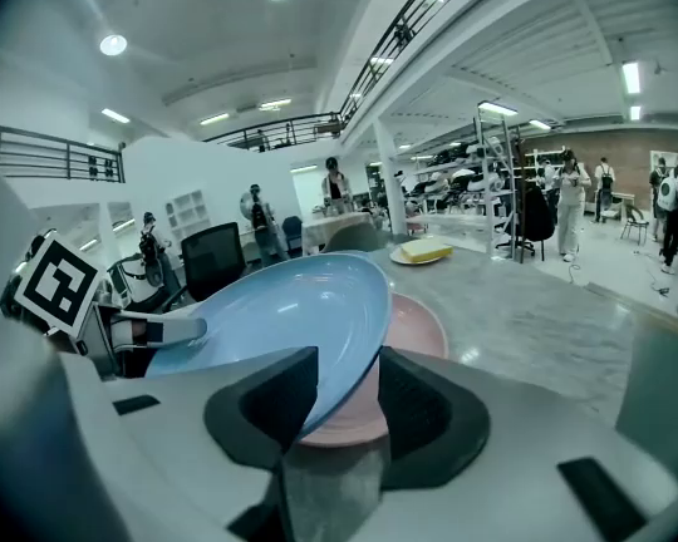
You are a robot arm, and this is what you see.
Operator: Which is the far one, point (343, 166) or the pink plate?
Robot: Point (343, 166) is the farther one.
